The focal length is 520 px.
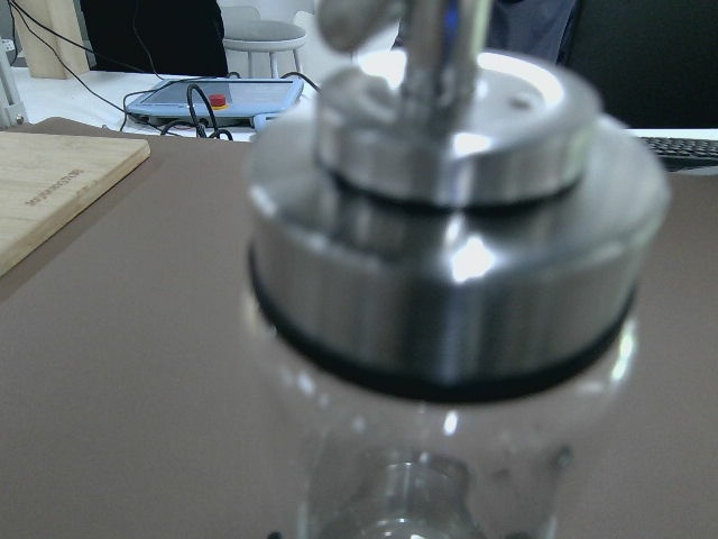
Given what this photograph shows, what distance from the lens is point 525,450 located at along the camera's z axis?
9.73 inches

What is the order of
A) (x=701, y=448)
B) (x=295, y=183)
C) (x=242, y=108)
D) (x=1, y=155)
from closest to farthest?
(x=701, y=448) < (x=295, y=183) < (x=1, y=155) < (x=242, y=108)

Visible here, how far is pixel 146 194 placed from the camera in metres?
0.452

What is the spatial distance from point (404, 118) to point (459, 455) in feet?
0.803

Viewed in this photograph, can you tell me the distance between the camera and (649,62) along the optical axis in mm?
512

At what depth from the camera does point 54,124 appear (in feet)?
1.897

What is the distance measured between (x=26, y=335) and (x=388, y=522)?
0.753 feet

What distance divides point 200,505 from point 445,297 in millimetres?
181

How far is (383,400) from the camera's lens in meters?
0.275

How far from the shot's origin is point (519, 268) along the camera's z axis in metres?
0.350

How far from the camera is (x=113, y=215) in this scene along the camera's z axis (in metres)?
0.419

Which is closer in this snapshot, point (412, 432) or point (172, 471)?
point (172, 471)

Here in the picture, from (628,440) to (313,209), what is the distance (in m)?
0.235

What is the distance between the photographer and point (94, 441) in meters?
0.236

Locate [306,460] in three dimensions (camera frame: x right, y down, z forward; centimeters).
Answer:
(-2.5, 9.0, 24.1)

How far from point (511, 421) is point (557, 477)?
0.037 m

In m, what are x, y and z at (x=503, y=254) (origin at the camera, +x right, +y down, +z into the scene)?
(0.098, -0.009, 0.355)

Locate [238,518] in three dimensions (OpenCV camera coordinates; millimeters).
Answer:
(-49, 100, 208)

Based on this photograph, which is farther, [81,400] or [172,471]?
[81,400]

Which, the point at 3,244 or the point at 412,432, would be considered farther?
the point at 3,244

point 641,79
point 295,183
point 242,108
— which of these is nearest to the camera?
point 295,183

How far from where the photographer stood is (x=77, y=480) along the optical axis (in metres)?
0.220

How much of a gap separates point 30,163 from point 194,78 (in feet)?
2.390
